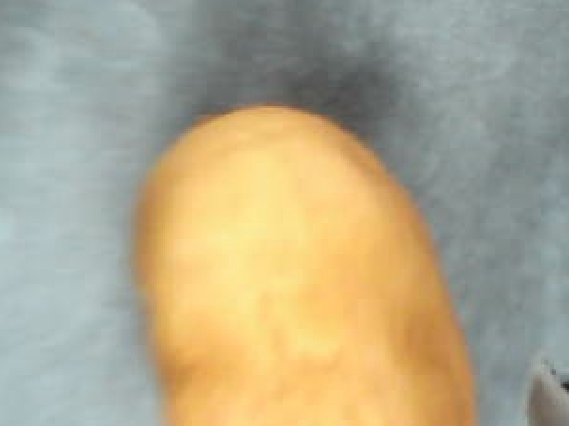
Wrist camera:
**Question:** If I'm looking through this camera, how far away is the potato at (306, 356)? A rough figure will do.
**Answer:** The distance from the camera to the potato at (306, 356) is 14 cm.

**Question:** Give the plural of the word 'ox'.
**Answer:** Oxen

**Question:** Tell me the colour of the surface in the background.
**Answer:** The background surface is grey.

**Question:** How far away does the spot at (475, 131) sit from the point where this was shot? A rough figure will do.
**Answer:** The spot at (475, 131) appears at a camera distance of 19 cm.

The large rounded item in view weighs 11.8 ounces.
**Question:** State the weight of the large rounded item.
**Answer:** It weighs 11.8 ounces.

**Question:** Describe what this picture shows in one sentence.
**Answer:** A blurry close-up shows a smooth, rounded orange-brown object that looks like a potato against a soft-looking grey surface.

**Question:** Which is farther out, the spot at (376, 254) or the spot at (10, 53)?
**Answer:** Between the spot at (376, 254) and the spot at (10, 53), the more distant from the lens is the spot at (10, 53).

